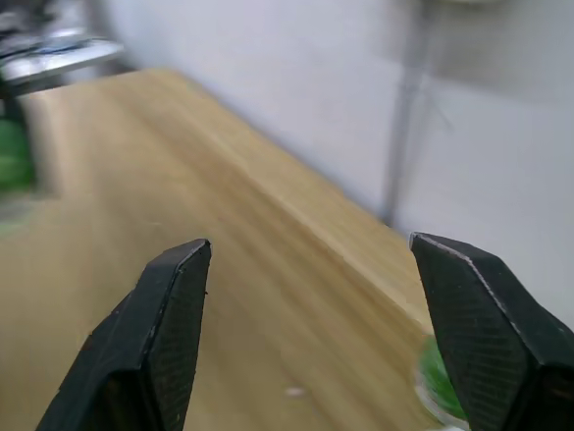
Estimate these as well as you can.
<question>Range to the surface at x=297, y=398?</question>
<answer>0.209 m</answer>
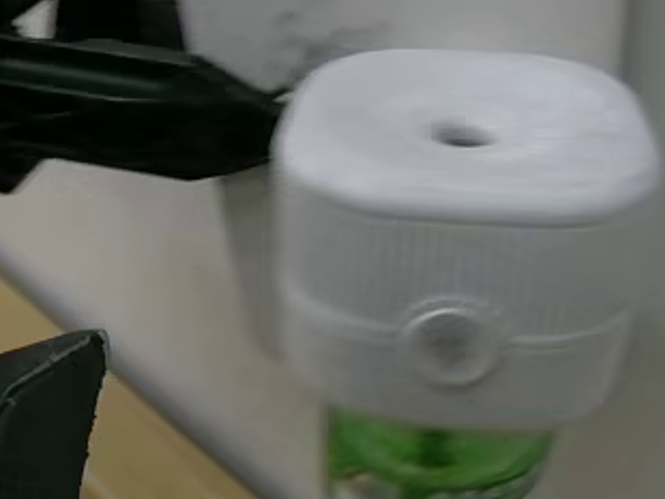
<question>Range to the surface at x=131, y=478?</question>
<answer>0.418 m</answer>
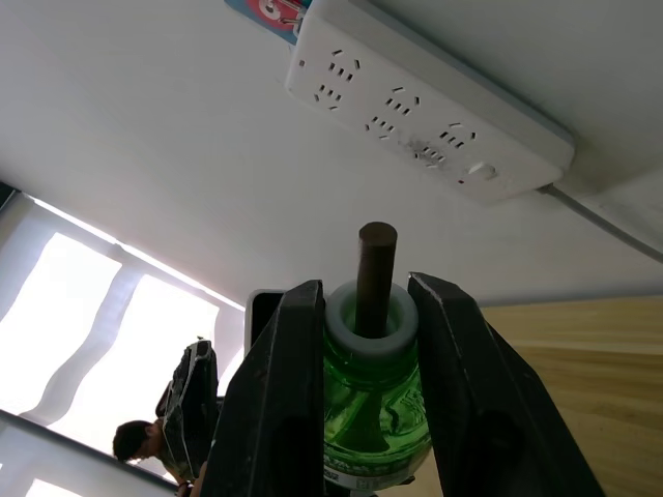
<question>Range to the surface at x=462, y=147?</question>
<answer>0.282 m</answer>
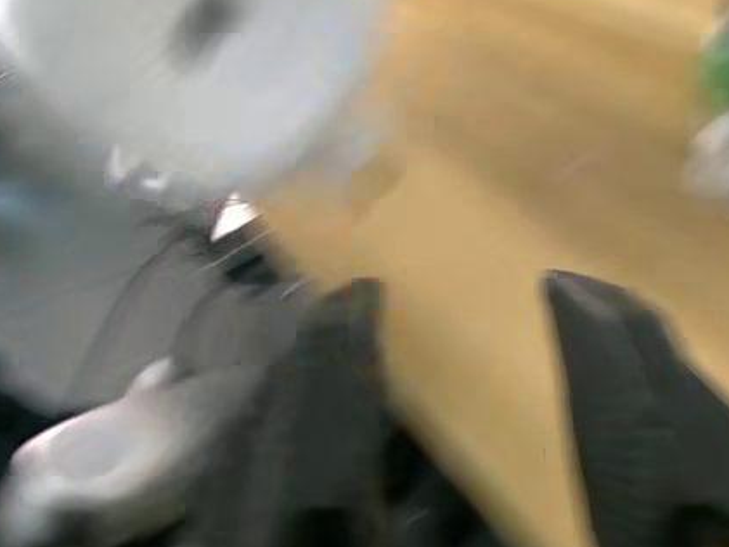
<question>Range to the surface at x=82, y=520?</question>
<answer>0.412 m</answer>
